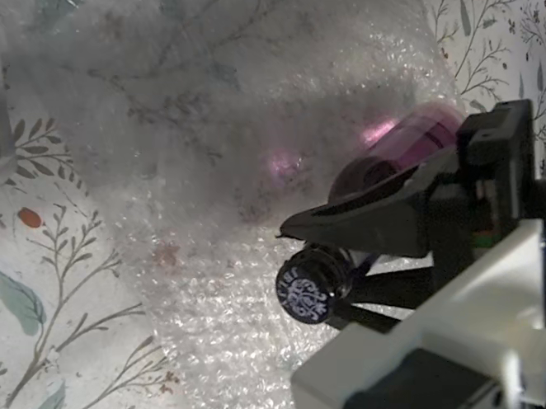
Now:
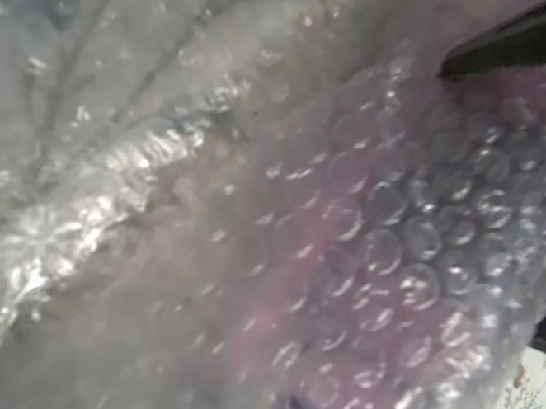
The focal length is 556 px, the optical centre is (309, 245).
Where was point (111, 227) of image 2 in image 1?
[182, 99]
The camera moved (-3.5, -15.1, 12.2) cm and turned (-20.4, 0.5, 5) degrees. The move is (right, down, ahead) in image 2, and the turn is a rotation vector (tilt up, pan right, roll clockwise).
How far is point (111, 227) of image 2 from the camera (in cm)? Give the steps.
Match in image 1: (182, 99)
Lens distortion: small, but non-square pixels can throw off triangulation
Estimated depth ≈ 11.5 cm
